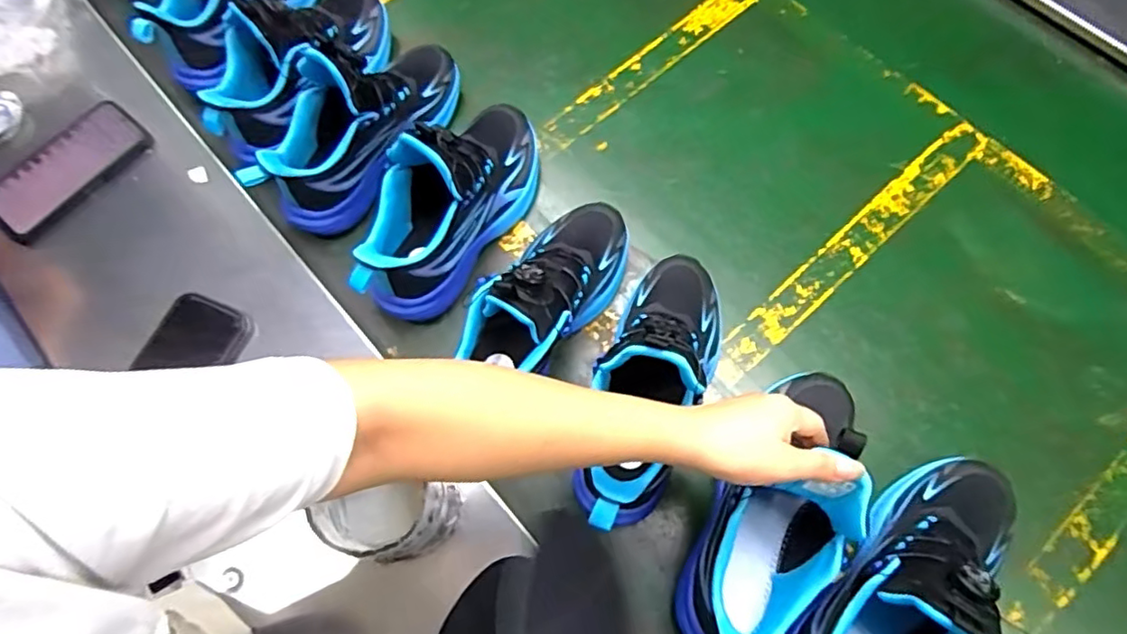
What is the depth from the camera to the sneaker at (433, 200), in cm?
57.3
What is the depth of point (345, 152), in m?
0.554
